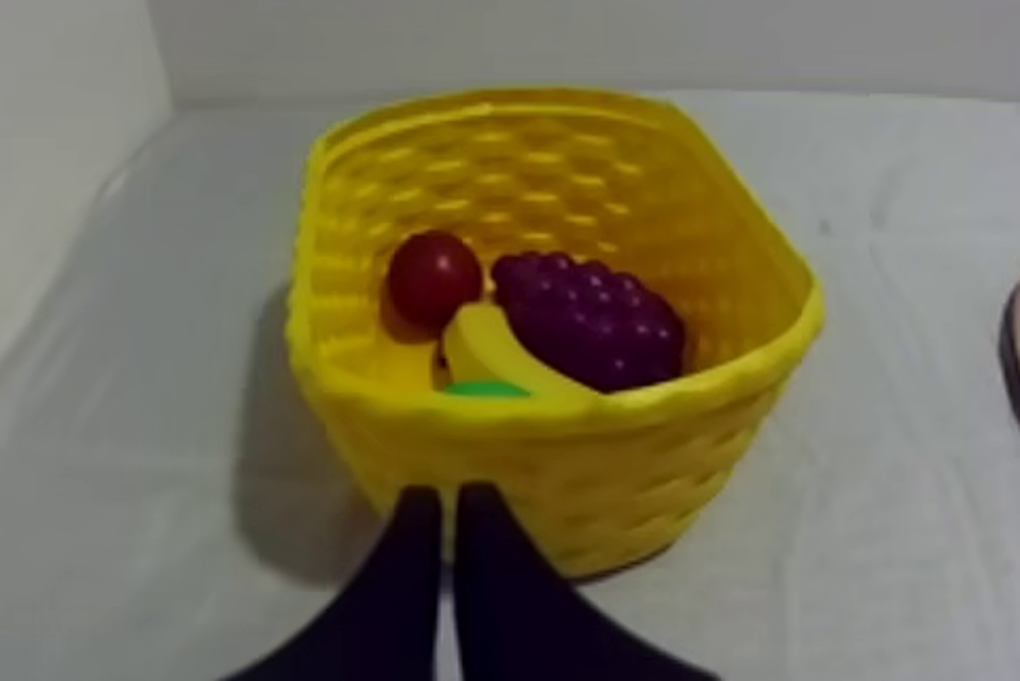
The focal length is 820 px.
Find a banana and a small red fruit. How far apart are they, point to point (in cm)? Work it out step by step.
Banana: at (497, 353), depth ≈ 36.3 cm
Small red fruit: at (433, 276), depth ≈ 41.5 cm
Offset across the image ≈ 4.6 cm
Depth offset = 41.5 − 36.3 = 5.2 cm
Distance = √(offset across the image² + depth offset²) = √(4.6² + 5.2²) = 6.9 cm
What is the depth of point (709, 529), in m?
0.324
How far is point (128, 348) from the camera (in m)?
0.471
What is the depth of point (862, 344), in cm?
39.5
